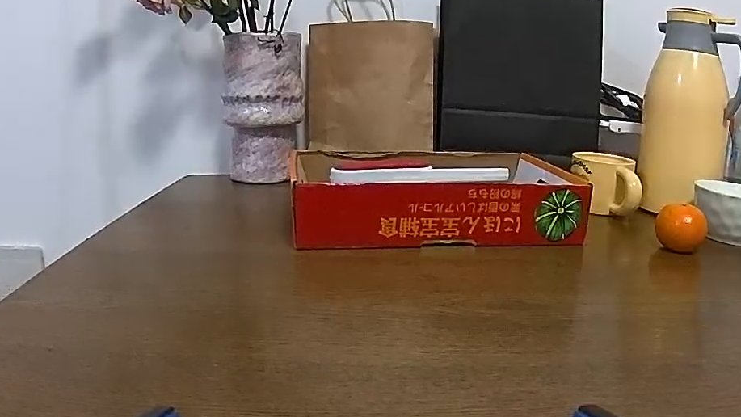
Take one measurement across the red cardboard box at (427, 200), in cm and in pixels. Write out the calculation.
Real size ≈ 32.3 cm
Edges: (292, 200), (590, 200)
Apparent size = 590 − 292 = 298 px
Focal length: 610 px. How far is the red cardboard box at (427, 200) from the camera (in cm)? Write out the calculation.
Depth = focal length × real size ÷ apparent size = 610 × 32.3 ÷ 298 = 66.1 cm
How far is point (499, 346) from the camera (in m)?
0.421
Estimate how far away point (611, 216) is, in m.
0.802
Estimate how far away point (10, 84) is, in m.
0.995
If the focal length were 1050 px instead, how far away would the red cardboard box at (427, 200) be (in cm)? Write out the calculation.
Depth = focal length × real size ÷ apparent size = 1050 × 32.3 ÷ 298 = 113.8 cm
